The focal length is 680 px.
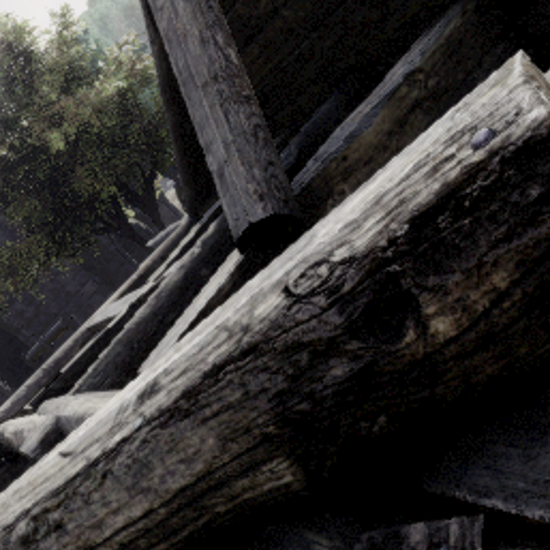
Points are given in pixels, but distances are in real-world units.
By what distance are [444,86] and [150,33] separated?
14.1 feet

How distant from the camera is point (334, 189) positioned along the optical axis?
471 centimetres

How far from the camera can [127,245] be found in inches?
1210

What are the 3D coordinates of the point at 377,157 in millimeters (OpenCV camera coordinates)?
(740, -777, 4929)

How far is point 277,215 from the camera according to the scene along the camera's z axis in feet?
13.7

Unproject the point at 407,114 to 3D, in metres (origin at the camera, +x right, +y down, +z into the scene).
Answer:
(0.99, -1.11, 5.15)

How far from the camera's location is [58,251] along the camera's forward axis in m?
18.7

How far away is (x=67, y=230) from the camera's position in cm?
1800

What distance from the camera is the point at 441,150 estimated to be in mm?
1050

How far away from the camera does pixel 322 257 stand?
114 cm

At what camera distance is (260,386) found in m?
1.16

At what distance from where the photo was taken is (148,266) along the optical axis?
34.3 feet

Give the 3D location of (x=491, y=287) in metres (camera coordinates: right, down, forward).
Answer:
(0.31, 0.02, 0.96)
